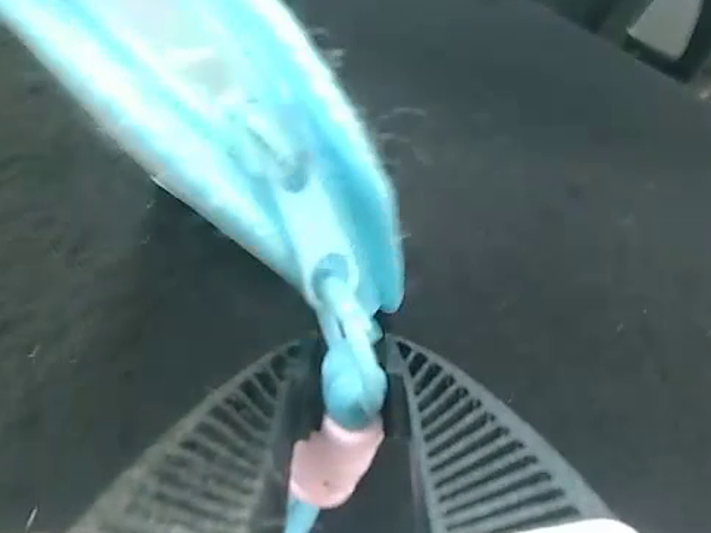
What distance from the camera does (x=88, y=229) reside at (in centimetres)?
26.5

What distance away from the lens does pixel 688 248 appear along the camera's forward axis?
0.307 m

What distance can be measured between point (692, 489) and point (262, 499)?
21.5cm

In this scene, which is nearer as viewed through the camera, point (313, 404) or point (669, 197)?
point (313, 404)

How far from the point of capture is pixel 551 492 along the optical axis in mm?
90

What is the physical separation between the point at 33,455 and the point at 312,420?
0.141 meters

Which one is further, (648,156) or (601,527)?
(648,156)

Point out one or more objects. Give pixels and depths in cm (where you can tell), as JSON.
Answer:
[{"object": "pouch", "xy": [207, 128]}, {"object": "pink bead", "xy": [332, 463], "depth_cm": 13.0}]

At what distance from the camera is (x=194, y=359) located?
24.5cm

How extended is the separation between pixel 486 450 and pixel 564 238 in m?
0.218

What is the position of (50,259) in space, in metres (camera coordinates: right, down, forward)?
(-0.114, -0.003, 0.257)

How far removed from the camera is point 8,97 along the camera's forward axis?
0.956ft

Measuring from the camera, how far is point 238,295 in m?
0.260

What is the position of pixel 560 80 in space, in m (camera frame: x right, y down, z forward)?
(0.112, -0.102, 0.356)

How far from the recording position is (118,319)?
249 mm

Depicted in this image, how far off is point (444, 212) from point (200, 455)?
21.6 cm

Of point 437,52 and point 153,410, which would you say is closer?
point 153,410

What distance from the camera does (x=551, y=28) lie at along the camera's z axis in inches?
14.88
